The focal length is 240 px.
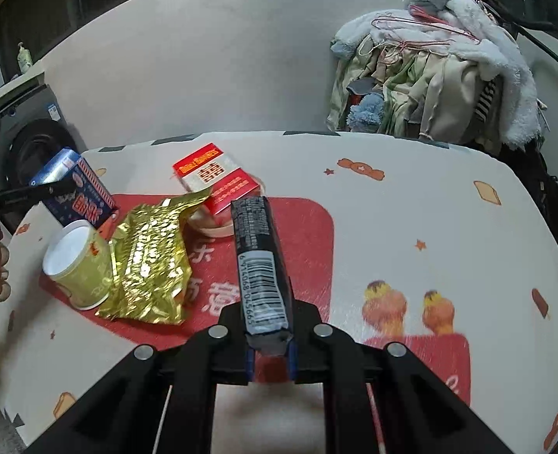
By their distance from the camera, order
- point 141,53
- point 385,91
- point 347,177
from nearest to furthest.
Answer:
point 347,177, point 385,91, point 141,53

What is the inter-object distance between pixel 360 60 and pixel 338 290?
2.728ft

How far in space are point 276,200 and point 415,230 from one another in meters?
0.145

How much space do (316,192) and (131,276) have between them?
19.9cm

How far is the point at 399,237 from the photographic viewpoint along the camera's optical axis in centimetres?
20.1

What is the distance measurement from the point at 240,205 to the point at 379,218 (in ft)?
0.528

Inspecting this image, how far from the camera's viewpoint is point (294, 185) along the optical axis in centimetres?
26.5

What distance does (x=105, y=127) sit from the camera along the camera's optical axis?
2.917 ft

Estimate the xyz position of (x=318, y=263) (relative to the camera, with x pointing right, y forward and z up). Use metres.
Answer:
(0.033, 0.194, -0.030)

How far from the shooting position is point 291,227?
22.4 centimetres

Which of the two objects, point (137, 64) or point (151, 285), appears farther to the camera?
point (137, 64)

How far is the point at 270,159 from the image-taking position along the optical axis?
308mm

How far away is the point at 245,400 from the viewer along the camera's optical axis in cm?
12.5

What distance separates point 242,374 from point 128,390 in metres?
0.036

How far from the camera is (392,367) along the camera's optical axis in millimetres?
60

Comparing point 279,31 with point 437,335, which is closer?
point 437,335

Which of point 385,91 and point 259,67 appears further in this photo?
point 259,67

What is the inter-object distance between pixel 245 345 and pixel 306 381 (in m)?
0.024

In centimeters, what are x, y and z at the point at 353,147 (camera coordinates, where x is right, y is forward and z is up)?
(10.5, 31.2, 11.1)

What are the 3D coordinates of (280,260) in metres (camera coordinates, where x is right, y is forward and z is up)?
(0.000, 0.090, -0.013)

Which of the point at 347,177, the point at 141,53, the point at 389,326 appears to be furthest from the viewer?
the point at 141,53

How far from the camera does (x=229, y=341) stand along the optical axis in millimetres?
75

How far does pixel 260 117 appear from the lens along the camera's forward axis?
99.2 cm
